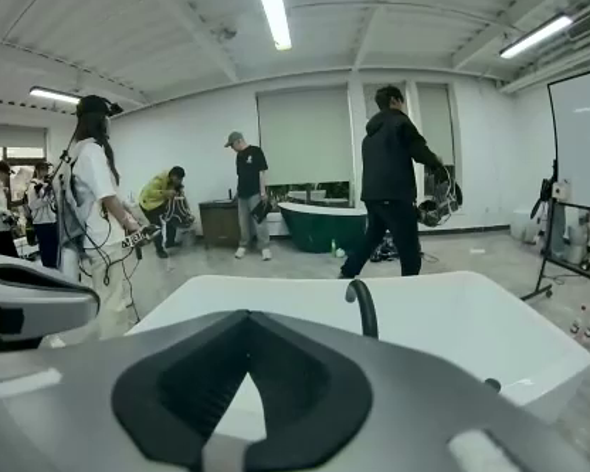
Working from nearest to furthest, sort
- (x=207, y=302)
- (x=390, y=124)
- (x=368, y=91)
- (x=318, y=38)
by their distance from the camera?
1. (x=207, y=302)
2. (x=390, y=124)
3. (x=318, y=38)
4. (x=368, y=91)

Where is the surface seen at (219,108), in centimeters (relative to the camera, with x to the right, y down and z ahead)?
(-122.3, -216.6, 308.8)

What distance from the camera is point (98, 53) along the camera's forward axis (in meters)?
1.369

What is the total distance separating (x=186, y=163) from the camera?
131.20 inches

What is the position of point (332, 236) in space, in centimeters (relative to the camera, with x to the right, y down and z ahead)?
(49.1, 0.3, 285.4)

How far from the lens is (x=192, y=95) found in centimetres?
299.3

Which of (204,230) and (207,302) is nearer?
(207,302)

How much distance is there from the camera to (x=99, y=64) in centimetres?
157.4

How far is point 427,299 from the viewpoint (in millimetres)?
978

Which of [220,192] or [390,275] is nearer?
[390,275]

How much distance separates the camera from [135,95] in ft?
8.524

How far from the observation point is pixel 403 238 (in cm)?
156.6

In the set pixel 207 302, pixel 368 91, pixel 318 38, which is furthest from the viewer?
pixel 368 91

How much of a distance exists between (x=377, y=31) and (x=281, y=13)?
5.149 feet

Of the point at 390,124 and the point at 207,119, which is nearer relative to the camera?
the point at 390,124

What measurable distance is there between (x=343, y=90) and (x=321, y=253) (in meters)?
2.640

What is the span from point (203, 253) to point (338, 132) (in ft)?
9.355

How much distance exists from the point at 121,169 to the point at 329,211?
4113mm

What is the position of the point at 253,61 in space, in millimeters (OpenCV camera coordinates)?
(-520, -2592, 2555)

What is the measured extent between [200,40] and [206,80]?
133.9 centimetres

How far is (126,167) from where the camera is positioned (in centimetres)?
332.8

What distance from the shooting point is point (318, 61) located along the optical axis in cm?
268.9

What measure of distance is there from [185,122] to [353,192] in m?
3.188
